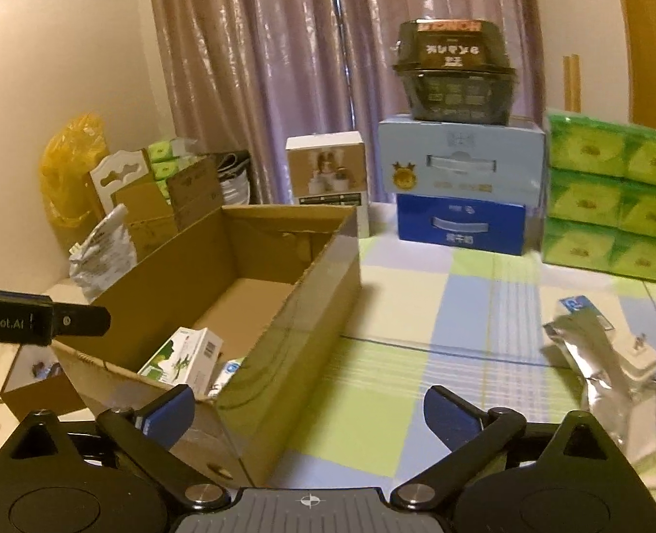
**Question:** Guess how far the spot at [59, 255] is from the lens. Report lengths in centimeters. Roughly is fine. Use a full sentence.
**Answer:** The distance from the camera to the spot at [59, 255] is 135 cm.

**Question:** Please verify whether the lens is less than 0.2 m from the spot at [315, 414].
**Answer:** no

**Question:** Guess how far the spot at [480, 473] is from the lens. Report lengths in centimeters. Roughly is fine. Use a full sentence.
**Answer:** The distance from the camera to the spot at [480, 473] is 6 cm.

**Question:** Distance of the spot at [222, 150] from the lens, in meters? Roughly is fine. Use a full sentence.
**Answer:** The camera is separated from the spot at [222, 150] by 1.85 m.

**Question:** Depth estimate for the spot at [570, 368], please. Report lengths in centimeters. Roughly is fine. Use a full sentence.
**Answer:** The depth of the spot at [570, 368] is 35 cm.

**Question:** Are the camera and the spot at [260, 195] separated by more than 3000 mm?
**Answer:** no

